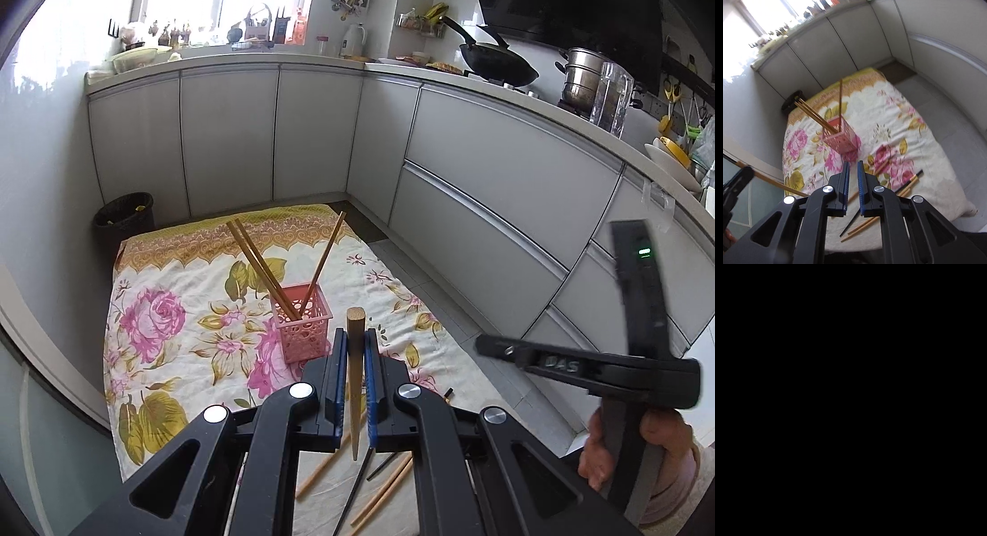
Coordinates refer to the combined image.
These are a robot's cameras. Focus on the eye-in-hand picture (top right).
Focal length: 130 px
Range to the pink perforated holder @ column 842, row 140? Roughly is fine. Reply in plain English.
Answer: About 0.36 m.
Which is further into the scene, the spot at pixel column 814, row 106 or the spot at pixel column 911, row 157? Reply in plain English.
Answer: The spot at pixel column 814, row 106 lies farther out.
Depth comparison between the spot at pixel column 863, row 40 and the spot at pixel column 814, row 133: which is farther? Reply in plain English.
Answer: The spot at pixel column 863, row 40 is more distant.
